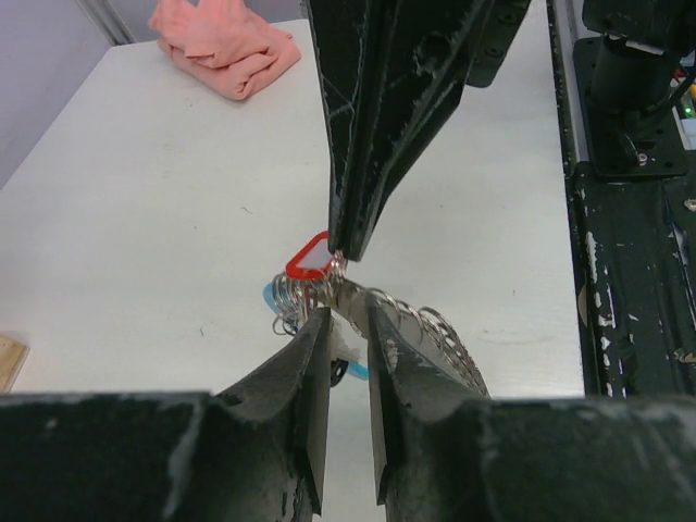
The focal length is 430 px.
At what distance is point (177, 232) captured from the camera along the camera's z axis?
449 millimetres

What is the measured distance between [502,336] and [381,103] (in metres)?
0.242

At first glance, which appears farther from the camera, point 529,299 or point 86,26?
point 86,26

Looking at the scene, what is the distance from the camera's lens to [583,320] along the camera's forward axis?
309mm

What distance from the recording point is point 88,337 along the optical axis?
0.400 metres

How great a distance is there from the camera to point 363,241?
0.153m

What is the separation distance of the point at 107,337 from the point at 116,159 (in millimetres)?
265

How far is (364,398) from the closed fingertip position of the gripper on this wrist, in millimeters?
182

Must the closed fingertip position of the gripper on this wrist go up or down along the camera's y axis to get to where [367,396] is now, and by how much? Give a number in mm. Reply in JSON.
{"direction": "down", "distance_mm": 81}

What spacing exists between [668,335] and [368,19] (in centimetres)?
30.0

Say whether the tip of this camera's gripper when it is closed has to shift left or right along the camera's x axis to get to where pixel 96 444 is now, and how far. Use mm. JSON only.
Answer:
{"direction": "left", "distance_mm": 17}

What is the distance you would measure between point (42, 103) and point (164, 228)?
0.394 m

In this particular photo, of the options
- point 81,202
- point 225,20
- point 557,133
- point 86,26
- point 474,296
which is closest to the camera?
point 474,296

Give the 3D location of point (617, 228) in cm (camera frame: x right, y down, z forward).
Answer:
(21.0, -2.5, 33.7)

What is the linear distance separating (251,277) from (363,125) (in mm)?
293

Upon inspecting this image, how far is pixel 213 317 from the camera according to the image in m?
0.381

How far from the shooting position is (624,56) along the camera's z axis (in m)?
0.344

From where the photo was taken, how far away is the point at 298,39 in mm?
601

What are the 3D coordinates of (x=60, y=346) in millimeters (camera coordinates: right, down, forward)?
(-282, 83, 402)

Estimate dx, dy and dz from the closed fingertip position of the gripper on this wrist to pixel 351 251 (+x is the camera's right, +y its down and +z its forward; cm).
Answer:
(0.1, -2.2, 0.6)

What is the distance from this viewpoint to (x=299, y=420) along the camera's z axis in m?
0.063

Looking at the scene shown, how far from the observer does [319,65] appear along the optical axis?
0.384 feet

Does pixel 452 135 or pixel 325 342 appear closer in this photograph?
pixel 325 342

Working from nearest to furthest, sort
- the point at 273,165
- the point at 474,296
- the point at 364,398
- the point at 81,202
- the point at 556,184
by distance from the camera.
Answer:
1. the point at 364,398
2. the point at 474,296
3. the point at 556,184
4. the point at 273,165
5. the point at 81,202

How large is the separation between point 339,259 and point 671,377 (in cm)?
25.2

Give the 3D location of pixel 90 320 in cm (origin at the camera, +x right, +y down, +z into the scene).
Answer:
(-25.8, 5.9, 41.2)
